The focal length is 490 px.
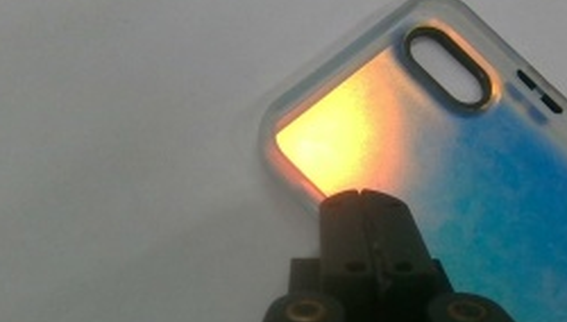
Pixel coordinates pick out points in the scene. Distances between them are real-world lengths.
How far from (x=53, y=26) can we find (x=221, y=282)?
0.263ft

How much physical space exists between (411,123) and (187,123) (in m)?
0.060

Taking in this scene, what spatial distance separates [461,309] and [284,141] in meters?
0.071

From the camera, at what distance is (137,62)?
0.132m

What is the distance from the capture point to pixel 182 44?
0.136 metres

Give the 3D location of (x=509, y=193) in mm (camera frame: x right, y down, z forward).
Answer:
(61, 9, 128)

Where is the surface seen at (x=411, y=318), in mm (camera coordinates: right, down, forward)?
(19, 23, 69)

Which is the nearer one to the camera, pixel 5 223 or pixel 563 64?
pixel 5 223

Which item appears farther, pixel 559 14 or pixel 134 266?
pixel 559 14

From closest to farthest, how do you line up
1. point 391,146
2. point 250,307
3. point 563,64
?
point 250,307 < point 391,146 < point 563,64

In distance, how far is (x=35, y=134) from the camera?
120mm

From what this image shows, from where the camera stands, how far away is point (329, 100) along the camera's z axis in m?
0.134

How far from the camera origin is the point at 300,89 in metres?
0.135

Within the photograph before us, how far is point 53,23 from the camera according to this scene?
0.438 ft

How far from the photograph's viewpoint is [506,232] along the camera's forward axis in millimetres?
123

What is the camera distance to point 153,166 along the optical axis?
0.395 feet

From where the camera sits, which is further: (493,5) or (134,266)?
(493,5)

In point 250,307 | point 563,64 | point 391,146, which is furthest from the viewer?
point 563,64

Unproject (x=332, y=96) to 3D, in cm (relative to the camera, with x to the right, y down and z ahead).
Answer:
(1.3, -1.7, 13.5)

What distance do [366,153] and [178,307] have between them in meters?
0.060

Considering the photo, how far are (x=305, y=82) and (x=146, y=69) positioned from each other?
1.64 inches

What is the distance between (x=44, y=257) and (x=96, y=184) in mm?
20

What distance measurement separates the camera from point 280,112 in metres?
0.131
